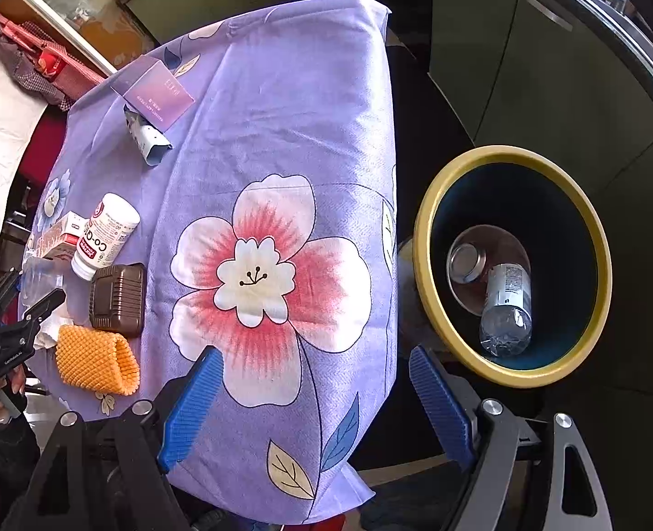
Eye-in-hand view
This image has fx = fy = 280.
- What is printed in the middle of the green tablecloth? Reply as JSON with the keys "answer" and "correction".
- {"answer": "a large pink and white flower", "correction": "the tablecloth is purple, not green"}
- Estimate the extra distance from the camera to the spot at pixel column 116, row 285 compared with the spot at pixel column 304, row 460. Answer in mm.
- 30 millimetres
- Which is at less depth: the yellow-rimmed bin seen at column 514, row 270 or the spot at pixel column 171, row 374?
- The spot at pixel column 171, row 374
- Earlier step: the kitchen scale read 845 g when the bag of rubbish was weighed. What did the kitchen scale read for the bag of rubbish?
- 845 g
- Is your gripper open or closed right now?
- It is open.
- Between the spot at pixel column 304, row 460 and the yellow-rimmed bin seen at column 514, row 270, what's the distance, in mm?
- 283 millimetres
- Compare the depth of the spot at pixel column 272, row 48 and the spot at pixel column 167, row 289; which is closer to the camera?
- The spot at pixel column 167, row 289
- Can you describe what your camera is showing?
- An open gripper with blue pads is over a table with a purple floral cloth holding a white pill bottle, small boxes, an orange textured object and other small items, beside a round bin with a clear bottle inside.
